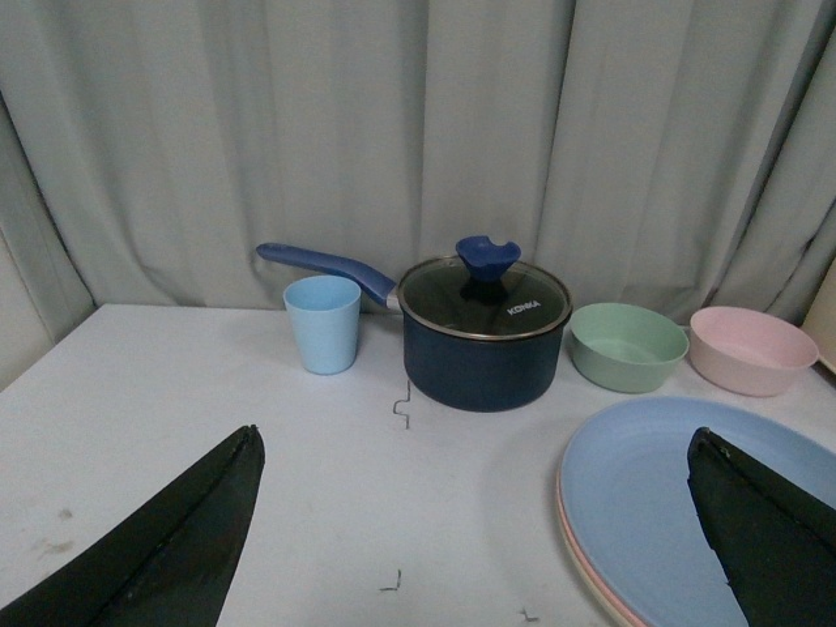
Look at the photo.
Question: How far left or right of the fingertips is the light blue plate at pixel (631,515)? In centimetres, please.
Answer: right by 15.2

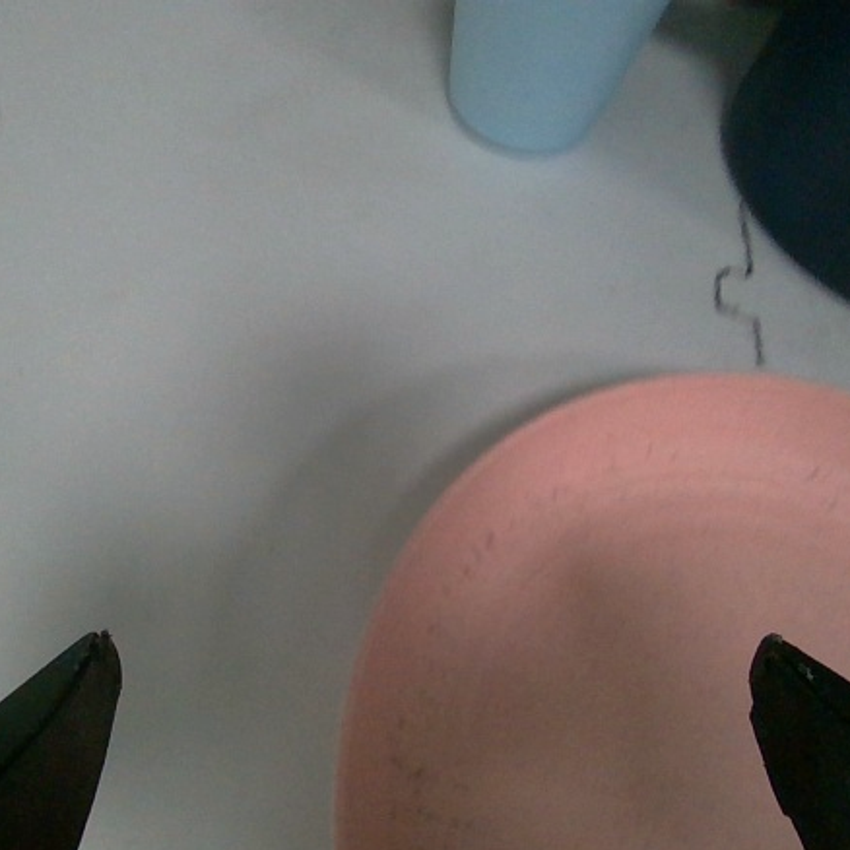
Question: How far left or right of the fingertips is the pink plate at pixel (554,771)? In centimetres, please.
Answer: right by 4.4

